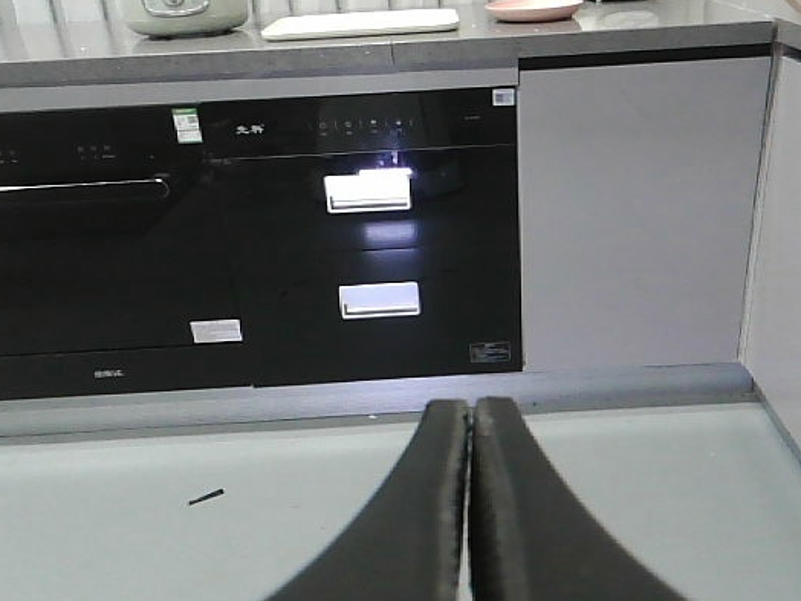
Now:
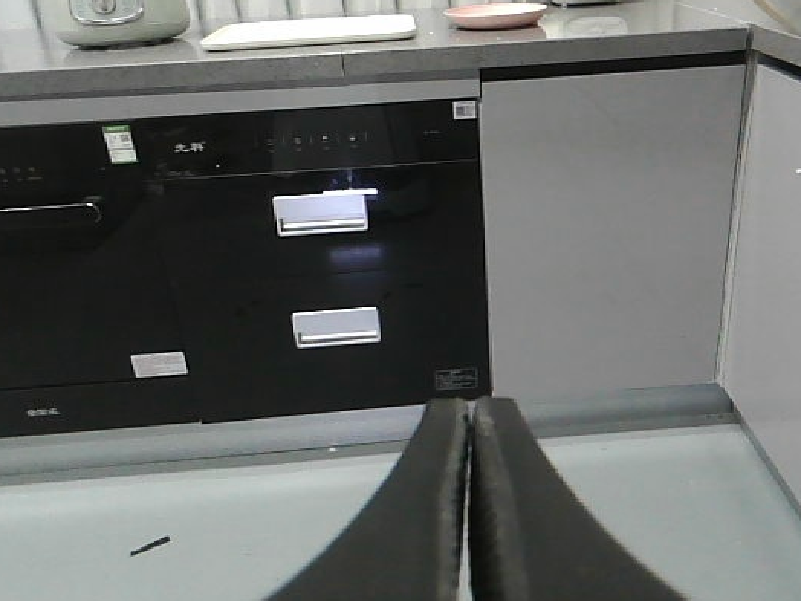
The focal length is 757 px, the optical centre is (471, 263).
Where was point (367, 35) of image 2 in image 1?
[412, 27]
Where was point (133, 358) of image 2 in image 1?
[193, 325]
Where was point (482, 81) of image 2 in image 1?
[520, 70]
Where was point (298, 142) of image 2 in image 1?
[349, 126]
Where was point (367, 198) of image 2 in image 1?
[410, 178]
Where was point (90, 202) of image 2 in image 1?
[160, 178]
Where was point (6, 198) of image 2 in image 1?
[83, 173]
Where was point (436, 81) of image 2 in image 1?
[477, 70]
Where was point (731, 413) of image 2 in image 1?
[753, 392]
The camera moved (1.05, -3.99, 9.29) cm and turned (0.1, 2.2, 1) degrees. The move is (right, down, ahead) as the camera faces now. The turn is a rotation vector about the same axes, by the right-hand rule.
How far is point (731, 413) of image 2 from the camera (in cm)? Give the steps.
Match in image 1: (753, 392)
Lens distortion: small
Without the rotation = (753, 392) rotated by (-0.1, -2.2, -1) degrees = (723, 387)
Disparity in y = 387 - 413 = -26 px
Pixels from centre = 387 - 263 = 124 px
Depth = (focal length * move down - pixels from centre * move ahead) / disparity = (757 * (-3.99) - 124 * 9.29) / (-26) = (-3020.43 - 1151.96) / (-26) = -4172.39 / (-26) = 160.5 cm
